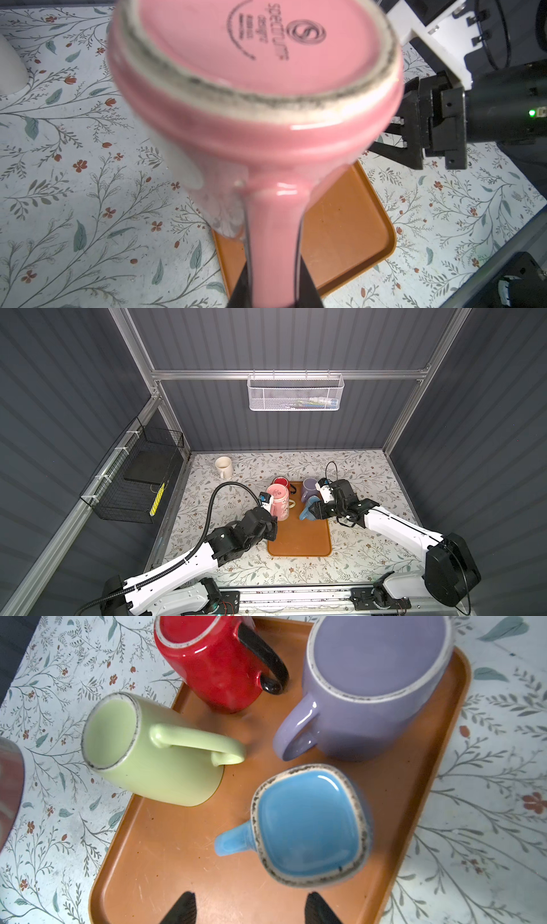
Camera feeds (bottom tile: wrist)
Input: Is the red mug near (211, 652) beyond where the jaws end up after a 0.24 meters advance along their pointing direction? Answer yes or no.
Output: no
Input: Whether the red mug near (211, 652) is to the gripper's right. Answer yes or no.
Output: no
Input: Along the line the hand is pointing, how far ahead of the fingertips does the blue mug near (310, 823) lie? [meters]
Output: 0.018 meters
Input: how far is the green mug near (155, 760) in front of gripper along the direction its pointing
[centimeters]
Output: 8.8 centimeters
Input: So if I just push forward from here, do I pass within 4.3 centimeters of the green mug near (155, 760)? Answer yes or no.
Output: no
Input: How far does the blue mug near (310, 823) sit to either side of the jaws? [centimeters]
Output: right 2.8 centimeters
